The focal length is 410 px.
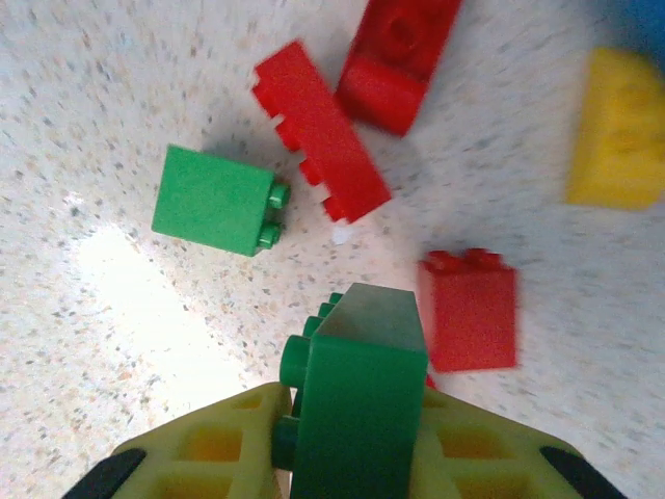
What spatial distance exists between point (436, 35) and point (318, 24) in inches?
1.96

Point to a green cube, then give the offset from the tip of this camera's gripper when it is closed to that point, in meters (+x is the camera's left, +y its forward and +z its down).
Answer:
[213,201], offset (0.044, 0.051, -0.053)

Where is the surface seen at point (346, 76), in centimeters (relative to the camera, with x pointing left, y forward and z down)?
(-0.5, 14.8, -6.5)

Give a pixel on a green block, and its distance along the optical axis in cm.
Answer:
(363, 395), 6.6 cm

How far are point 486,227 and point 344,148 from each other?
0.075m

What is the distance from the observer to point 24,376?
0.188 meters

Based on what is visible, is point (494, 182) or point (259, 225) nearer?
point (259, 225)

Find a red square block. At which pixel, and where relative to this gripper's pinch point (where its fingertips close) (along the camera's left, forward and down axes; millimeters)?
(470, 308), offset (-49, 56, -15)

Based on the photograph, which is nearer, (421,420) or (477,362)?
(421,420)

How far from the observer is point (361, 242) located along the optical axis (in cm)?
17.7

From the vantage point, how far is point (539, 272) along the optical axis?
0.584 ft

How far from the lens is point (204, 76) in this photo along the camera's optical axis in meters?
0.168

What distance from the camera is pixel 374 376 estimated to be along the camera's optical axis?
0.216 feet

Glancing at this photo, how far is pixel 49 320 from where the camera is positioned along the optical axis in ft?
0.604

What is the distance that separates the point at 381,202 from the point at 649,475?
0.613 ft

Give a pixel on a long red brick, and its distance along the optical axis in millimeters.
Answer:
[320,146], 141 millimeters

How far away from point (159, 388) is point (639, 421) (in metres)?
0.224

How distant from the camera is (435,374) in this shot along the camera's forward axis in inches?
7.29

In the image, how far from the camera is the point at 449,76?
0.548 feet

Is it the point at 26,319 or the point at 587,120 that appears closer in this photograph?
the point at 587,120

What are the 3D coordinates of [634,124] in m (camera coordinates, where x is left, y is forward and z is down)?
(-0.112, 0.151, -0.048)
